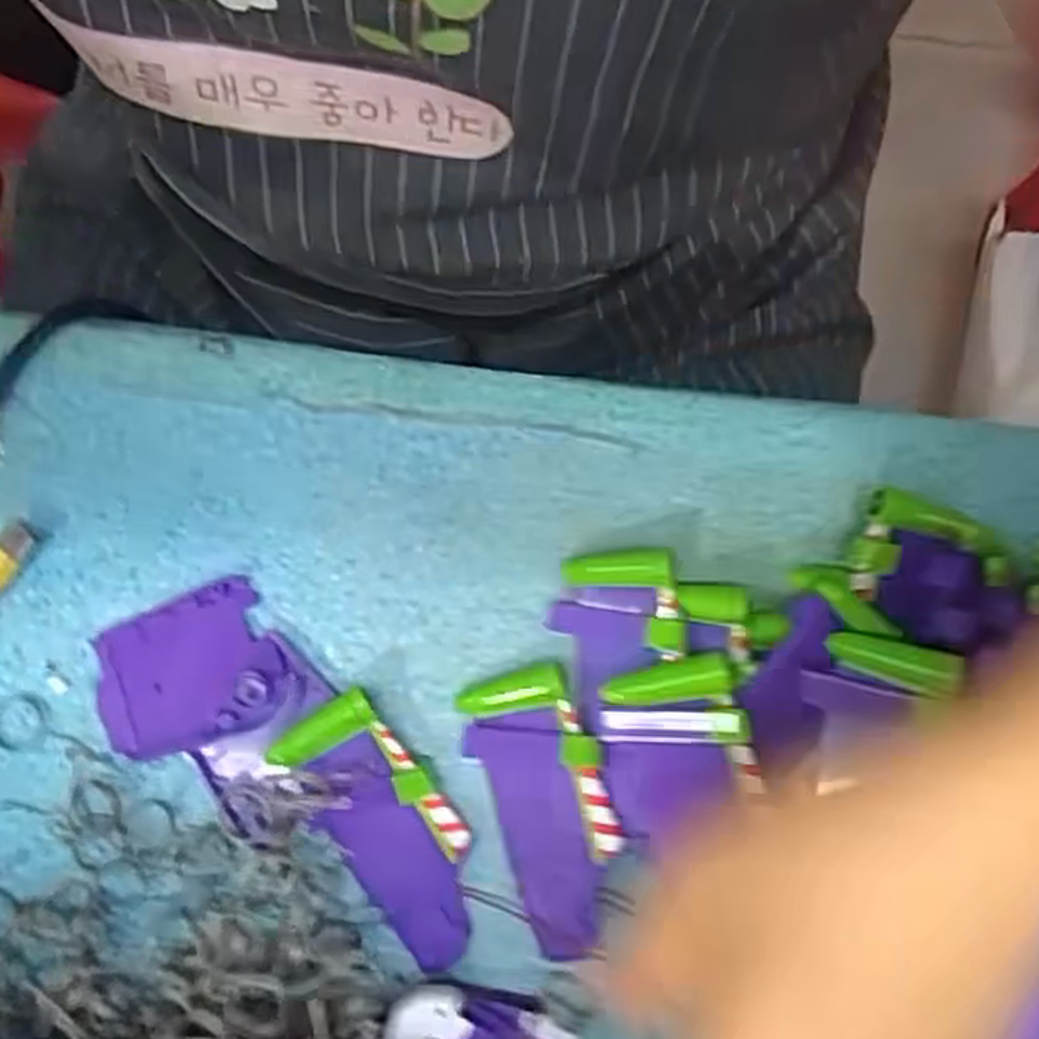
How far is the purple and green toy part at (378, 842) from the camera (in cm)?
32.0
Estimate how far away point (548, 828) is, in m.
0.316
